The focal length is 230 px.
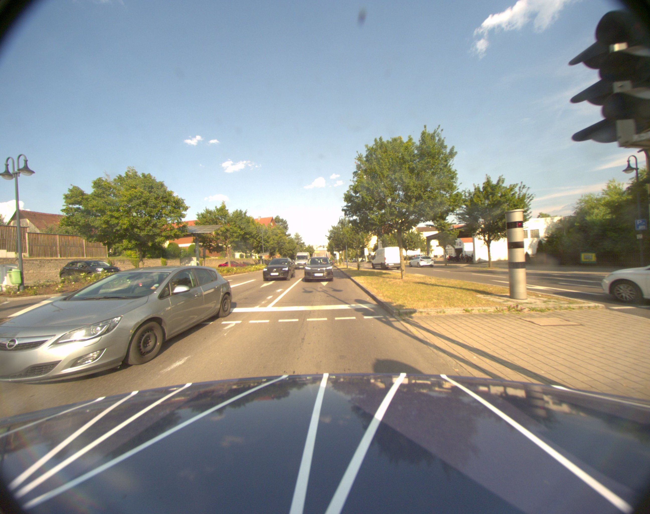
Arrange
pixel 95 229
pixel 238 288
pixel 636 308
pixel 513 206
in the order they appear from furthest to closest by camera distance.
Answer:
pixel 513 206, pixel 95 229, pixel 238 288, pixel 636 308

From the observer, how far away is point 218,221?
2596cm

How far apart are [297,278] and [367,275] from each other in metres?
5.48

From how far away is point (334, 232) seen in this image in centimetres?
3455

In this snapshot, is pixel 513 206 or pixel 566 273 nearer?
pixel 566 273

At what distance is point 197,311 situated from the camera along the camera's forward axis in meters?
4.83

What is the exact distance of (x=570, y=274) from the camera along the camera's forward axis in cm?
1447

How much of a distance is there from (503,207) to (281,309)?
23785 millimetres

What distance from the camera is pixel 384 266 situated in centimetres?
2478

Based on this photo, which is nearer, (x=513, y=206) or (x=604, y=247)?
(x=604, y=247)

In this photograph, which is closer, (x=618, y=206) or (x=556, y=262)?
(x=618, y=206)

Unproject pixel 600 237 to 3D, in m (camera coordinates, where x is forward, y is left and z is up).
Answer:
(16.51, -19.82, 1.57)

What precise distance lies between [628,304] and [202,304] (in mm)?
11553

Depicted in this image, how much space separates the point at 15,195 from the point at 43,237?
18.1 meters

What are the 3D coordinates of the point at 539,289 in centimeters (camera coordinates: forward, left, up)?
(966, -902, -125)

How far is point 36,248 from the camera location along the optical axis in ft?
73.3

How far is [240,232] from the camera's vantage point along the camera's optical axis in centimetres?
2480

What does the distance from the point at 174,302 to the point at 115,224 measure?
14.9m

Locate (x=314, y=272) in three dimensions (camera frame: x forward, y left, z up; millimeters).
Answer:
(13774, 700, -784)

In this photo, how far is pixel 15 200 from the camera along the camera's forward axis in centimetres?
1092

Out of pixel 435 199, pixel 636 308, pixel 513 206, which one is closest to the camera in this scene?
pixel 636 308

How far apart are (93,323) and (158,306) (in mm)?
860

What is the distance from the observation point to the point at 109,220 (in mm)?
14316
